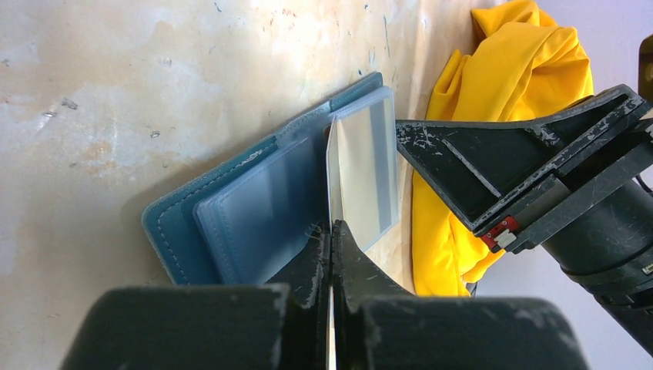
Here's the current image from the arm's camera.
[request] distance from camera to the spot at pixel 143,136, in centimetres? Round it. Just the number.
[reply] 10
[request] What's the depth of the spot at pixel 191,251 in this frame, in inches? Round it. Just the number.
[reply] 4
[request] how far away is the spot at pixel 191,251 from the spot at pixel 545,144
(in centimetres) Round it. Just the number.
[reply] 18
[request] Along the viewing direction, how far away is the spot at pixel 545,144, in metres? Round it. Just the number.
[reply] 0.17
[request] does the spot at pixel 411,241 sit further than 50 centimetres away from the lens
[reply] No
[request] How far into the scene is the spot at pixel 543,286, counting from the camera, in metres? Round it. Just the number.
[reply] 0.57
